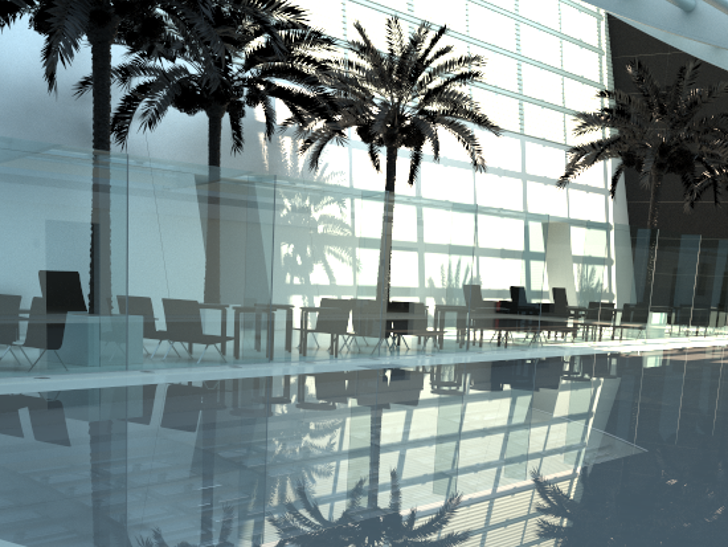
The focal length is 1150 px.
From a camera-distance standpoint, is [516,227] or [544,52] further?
[544,52]

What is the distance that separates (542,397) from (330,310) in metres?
4.87

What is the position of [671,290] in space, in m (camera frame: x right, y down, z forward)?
(7.64, 0.48, 29.77)

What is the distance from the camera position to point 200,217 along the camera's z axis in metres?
15.9

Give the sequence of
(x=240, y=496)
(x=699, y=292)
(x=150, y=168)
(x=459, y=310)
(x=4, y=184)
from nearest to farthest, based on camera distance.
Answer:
(x=240, y=496) → (x=4, y=184) → (x=150, y=168) → (x=459, y=310) → (x=699, y=292)

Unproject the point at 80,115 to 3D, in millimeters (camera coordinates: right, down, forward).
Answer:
(-5400, -2906, 23042)

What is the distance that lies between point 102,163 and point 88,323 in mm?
1907

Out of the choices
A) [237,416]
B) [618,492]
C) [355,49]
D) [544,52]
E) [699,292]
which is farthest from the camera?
[544,52]

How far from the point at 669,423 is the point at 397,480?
206 inches

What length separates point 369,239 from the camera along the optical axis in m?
19.1

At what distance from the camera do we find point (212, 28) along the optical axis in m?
14.7

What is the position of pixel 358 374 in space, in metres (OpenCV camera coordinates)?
(-0.08, 1.40, 16.55)

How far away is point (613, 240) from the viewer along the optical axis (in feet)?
87.6

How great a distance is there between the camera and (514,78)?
125 feet

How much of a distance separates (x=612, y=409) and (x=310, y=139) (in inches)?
548

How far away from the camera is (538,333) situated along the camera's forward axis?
24.1 metres

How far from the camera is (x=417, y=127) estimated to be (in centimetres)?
2674

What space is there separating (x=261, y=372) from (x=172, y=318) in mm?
1409

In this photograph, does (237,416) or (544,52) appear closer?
(237,416)

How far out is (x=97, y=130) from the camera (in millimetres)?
15907

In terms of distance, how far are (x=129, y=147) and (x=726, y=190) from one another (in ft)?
71.3

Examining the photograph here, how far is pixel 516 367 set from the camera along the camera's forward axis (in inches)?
758

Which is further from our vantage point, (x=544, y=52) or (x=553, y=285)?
(x=544, y=52)
